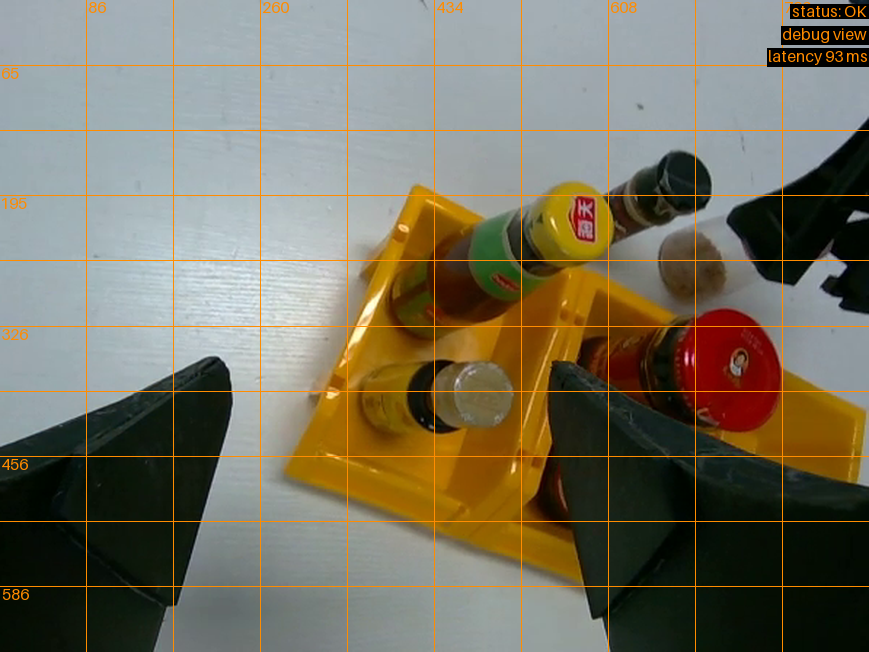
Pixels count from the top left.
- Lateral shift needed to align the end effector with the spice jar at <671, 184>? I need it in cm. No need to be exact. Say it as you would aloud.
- right: seventeen centimetres
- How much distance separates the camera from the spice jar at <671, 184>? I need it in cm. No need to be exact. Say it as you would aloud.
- thirty-five centimetres
